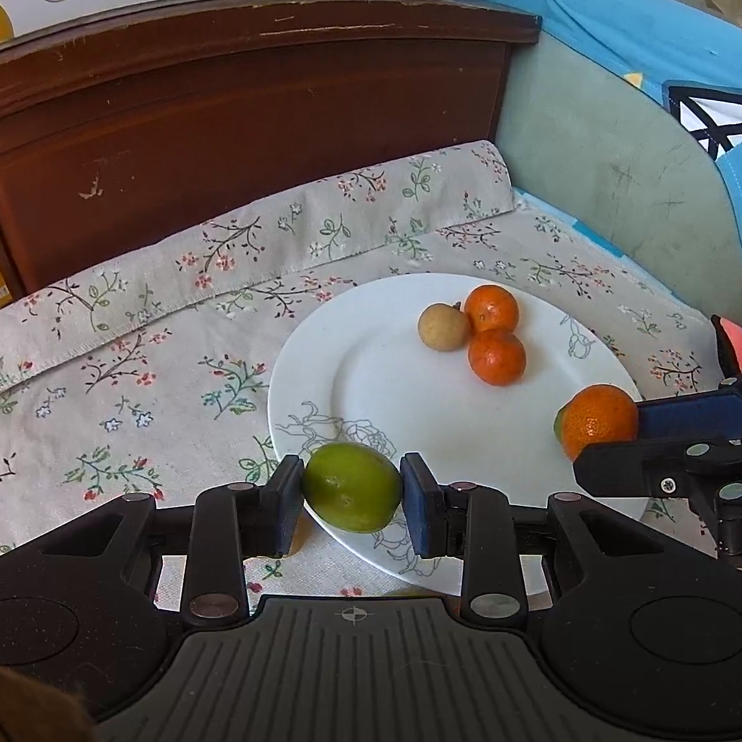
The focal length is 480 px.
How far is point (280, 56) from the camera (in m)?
0.264
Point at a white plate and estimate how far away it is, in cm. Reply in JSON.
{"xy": [356, 374], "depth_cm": 25.6}
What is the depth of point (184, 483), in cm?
20.9
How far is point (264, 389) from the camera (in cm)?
25.0
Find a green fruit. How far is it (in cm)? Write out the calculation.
Pixel: (349, 484)
Edges: (306, 464), (395, 509)
Apparent size = √((395 − 306)² + (509 − 464)²) = 100 px
Actual size ≈ 3.1 cm
Distance = focal length × actual size ÷ apparent size = 480 × 3.1 ÷ 100 = 14.9 cm
